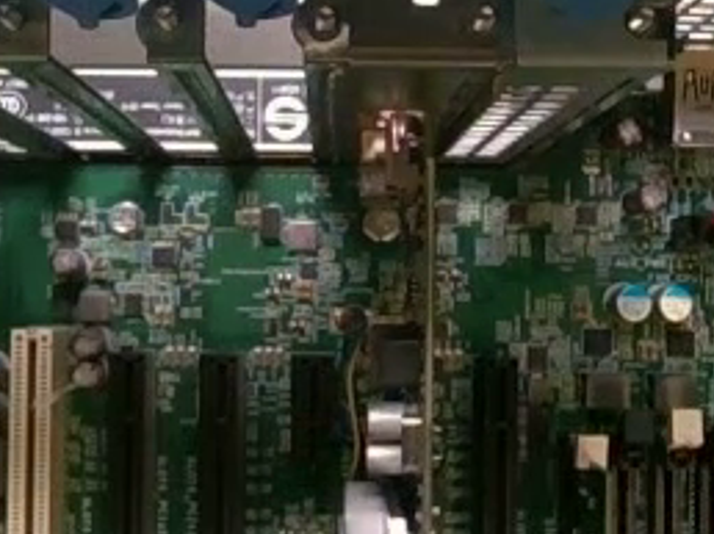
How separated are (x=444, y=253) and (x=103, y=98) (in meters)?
0.100

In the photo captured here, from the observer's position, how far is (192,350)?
24.8 centimetres

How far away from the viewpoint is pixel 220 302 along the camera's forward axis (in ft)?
0.816

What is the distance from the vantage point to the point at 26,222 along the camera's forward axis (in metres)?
0.248

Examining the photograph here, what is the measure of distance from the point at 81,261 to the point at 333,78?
11.3 centimetres

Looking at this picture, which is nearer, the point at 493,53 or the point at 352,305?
the point at 493,53

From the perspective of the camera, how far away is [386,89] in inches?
6.18

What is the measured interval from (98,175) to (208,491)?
76 millimetres

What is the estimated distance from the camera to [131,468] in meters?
0.244

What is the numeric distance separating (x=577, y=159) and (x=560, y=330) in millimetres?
39

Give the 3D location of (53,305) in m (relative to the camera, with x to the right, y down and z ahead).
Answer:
(-0.070, 0.009, 0.247)

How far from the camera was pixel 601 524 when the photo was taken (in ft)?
0.810

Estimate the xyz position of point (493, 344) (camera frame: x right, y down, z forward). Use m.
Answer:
(0.031, 0.018, 0.250)

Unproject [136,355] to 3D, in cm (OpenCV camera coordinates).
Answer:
(-5.0, 2.0, 24.4)

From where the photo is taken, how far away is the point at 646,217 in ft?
0.823

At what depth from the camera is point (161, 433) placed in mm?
247

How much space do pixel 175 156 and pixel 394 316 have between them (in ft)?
0.202

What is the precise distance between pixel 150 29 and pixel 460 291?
0.126 metres

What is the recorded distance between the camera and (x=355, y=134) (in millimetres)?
204

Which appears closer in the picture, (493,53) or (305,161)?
(493,53)
